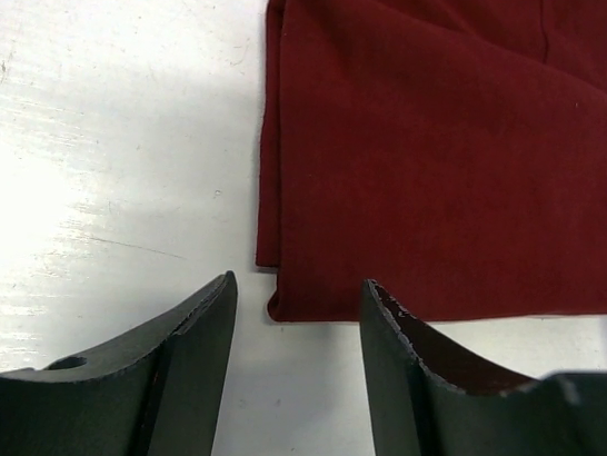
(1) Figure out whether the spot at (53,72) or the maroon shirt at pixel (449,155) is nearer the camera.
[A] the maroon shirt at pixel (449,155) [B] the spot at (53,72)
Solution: B
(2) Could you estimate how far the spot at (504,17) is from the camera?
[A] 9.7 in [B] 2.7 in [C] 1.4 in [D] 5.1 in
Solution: A
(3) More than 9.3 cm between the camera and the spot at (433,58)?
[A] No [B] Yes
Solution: B
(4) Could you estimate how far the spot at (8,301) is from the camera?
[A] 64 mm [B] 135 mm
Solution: B
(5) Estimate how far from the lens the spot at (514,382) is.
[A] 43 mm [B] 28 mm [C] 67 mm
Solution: C
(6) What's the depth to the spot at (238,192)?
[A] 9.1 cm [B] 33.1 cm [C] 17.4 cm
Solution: C
